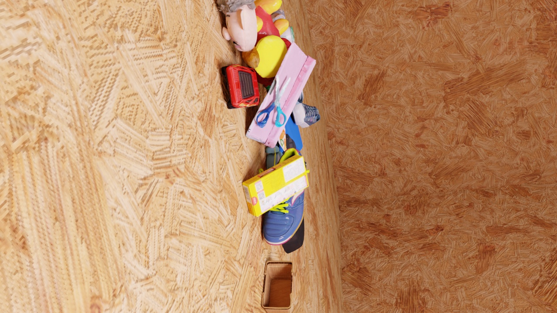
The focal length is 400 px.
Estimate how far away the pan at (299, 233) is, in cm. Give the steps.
Opposite edges: (293, 140), (289, 253)
Physical span ≈ 33.1 cm
Span in pixels = √((293 − 289)² + (253 − 140)²) = 113 px
Depth = focal length × physical span / span in pixels = 400 × 33.1 / 113 = 117.2 cm
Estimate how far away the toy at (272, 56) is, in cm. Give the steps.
Opposite edges: (270, 35), (270, 77)
Physical span ≈ 9.3 cm
Span in pixels = 77 − 35 = 42 px
Depth = focal length × physical span / span in pixels = 400 × 9.3 / 42 = 88.6 cm
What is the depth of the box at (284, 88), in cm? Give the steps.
Opposite edges: (304, 52), (259, 142)
Physical span ≈ 23.4 cm
Span in pixels = √((304 − 259)² + (142 − 52)²) = 101 px
Depth = focal length × physical span / span in pixels = 400 × 23.4 / 101 = 92.7 cm
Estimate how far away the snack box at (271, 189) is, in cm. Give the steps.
Opposite edges: (246, 204), (308, 170)
Physical span ≈ 14.7 cm
Span in pixels = √((308 − 246)² + (204 − 170)²) = 71 px
Depth = focal length × physical span / span in pixels = 400 × 14.7 / 71 = 82.8 cm
